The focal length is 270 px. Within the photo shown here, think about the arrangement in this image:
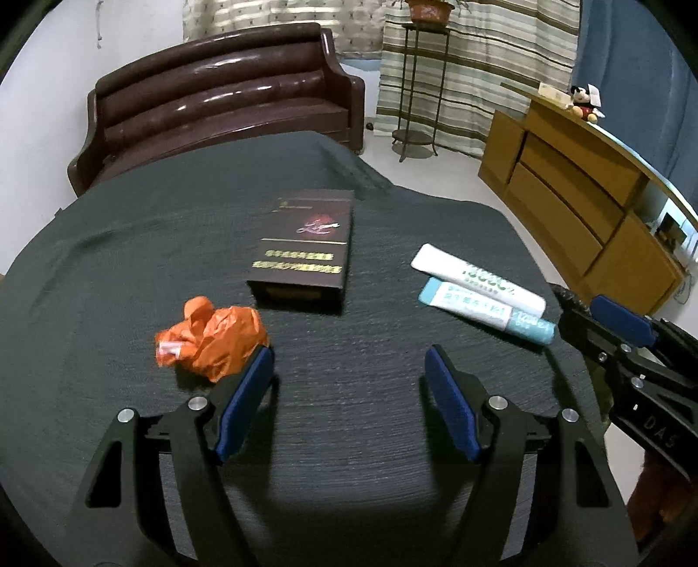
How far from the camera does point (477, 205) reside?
237 millimetres

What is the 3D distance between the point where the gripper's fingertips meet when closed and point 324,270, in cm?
4.6

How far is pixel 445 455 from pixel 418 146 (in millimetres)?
1901

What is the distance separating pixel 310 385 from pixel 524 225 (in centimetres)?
145.1

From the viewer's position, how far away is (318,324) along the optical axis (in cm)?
15.0

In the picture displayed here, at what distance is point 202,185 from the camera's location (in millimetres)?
287

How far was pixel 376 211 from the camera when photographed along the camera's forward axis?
0.218 m

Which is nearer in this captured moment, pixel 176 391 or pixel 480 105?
pixel 176 391

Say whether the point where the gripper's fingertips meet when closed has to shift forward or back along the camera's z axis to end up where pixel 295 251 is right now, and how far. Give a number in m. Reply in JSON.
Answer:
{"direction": "forward", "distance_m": 0.024}

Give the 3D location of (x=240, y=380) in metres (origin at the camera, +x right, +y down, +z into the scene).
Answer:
(-0.038, 0.034, 0.084)

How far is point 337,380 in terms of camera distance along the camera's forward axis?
0.129 metres

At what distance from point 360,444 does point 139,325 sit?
16.0cm

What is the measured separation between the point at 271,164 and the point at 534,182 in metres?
1.263

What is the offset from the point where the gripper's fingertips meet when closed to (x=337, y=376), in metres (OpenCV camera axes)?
(-0.006, 0.012, 0.000)

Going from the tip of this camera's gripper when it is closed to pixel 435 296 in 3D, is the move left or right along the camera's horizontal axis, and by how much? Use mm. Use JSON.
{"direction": "right", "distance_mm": 53}

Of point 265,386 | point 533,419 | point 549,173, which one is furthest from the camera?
point 549,173

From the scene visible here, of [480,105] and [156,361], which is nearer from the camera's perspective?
[156,361]

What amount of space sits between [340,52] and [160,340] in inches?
87.95

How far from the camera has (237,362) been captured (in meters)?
0.112

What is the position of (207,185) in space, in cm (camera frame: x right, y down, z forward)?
(-17.8, -12.2, 28.6)

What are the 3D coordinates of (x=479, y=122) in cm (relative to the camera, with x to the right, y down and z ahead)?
(91.3, -113.2, 149.7)

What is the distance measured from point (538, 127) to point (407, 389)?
4.379 feet

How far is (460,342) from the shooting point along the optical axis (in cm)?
14.3

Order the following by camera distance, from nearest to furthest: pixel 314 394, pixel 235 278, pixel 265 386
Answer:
pixel 265 386 → pixel 314 394 → pixel 235 278

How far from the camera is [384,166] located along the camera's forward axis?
1.526 m

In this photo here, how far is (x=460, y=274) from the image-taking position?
16.3cm

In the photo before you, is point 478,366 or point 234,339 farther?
point 478,366
